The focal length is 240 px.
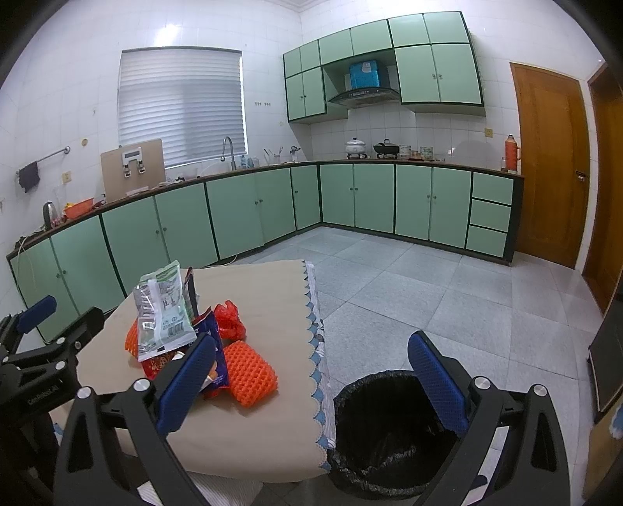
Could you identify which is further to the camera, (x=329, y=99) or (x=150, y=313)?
(x=329, y=99)

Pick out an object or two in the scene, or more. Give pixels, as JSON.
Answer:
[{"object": "black-lined bin", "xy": [386, 432]}]

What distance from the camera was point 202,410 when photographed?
27.3cm

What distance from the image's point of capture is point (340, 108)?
2459 mm

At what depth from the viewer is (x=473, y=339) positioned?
0.956 metres

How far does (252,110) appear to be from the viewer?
2.335 meters

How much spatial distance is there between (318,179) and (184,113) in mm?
1686

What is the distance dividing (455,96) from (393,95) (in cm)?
69.4

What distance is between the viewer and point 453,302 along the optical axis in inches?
49.42

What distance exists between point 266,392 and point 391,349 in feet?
2.797

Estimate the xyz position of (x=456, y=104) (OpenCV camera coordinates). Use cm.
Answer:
(127.5, -141.7, 146.2)

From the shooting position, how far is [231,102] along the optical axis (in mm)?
2109

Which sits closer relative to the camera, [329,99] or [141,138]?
[141,138]

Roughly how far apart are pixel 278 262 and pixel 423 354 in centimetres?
62.8

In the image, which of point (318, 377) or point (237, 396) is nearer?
point (237, 396)

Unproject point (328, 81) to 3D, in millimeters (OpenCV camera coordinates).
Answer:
(202, -2198, 2226)

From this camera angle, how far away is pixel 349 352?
102.0 centimetres

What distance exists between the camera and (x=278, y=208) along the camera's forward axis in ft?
7.633
